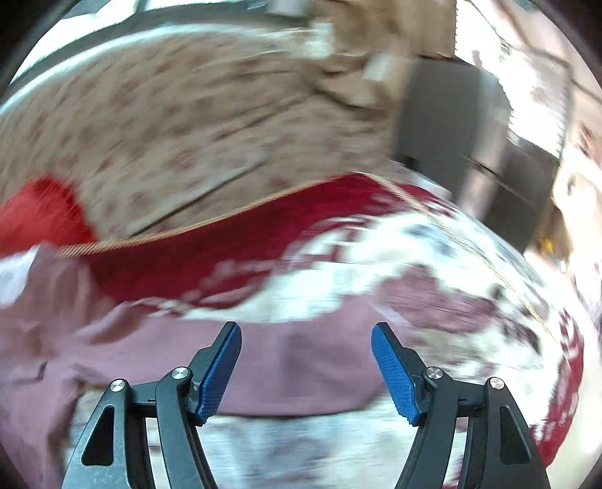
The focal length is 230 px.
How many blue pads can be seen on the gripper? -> Two
i need the depth for the outstretched sleeve at pixel 301,361
(Unit: inches) Use a full sentence. -> From the lens, the outstretched sleeve at pixel 301,361 is about 7.6 inches away.
Depth to the spot at pixel 227,132, please. (Unit: inches) Use a full sentence. -> The spot at pixel 227,132 appears at a camera distance of 15.6 inches.
What is the depth value of the spot at pixel 455,416 in inches? Use a full sentence. -> The depth of the spot at pixel 455,416 is 1.9 inches.
Straight-line distance, the spot at pixel 157,429 to the spot at pixel 371,208 in inches? Use a full sentence. -> Measured point to point, the spot at pixel 157,429 and the spot at pixel 371,208 are 14.1 inches apart.
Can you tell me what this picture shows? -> A dark two-fingered gripper with blue pads reaches toward a mauve long-sleeved garment spread over a white and dark red patterned cloth, with a beige patterned fabric surface behind it.
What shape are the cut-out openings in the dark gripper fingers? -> Roughly triangular
